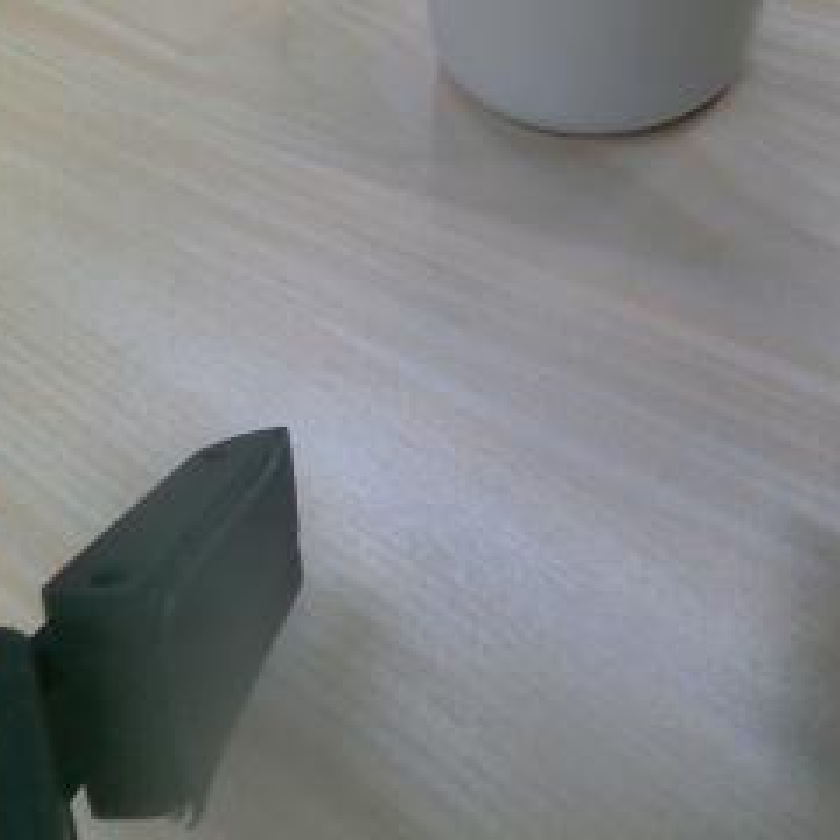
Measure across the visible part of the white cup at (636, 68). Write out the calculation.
True size ≈ 6.3 cm
Edge pixels: (442, 68), (743, 68)
Size in pixels = 743 - 442 = 301 px
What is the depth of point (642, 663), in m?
0.109
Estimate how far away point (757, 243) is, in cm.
14.5
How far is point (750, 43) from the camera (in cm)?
16.0
